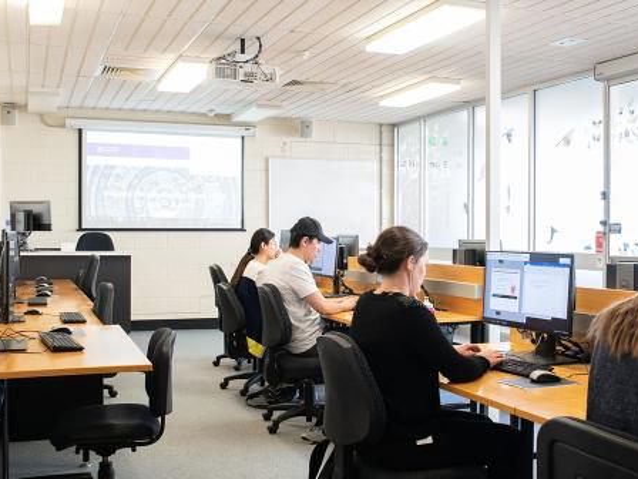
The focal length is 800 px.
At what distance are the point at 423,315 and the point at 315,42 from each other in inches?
146

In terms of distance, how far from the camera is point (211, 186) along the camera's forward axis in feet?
32.5

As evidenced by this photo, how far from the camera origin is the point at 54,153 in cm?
929

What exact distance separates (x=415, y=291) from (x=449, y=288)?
6.59ft

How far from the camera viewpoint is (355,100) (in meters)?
8.58

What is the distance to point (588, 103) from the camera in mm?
7038

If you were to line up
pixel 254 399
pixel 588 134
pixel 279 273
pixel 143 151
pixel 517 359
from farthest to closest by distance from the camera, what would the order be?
1. pixel 143 151
2. pixel 588 134
3. pixel 254 399
4. pixel 279 273
5. pixel 517 359

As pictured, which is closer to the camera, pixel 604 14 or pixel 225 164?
pixel 604 14

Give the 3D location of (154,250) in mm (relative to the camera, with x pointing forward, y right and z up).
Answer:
(9628, -1941, -126)

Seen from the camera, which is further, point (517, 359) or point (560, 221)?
point (560, 221)

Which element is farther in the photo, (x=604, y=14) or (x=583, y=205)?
(x=583, y=205)

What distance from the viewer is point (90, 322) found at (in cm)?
420

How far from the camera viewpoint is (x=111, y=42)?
5.94m

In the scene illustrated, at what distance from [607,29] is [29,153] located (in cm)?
644

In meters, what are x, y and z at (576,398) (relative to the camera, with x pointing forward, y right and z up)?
(2.53, 0.82, -0.51)

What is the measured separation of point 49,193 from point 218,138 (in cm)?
207

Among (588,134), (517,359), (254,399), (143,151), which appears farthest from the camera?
(143,151)

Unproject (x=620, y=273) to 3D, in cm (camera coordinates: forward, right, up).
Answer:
(345, 131, -15)

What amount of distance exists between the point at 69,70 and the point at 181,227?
314 cm

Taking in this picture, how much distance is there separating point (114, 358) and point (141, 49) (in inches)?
145

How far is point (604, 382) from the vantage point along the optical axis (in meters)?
1.87

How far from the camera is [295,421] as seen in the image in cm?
502

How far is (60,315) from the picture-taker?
438 cm
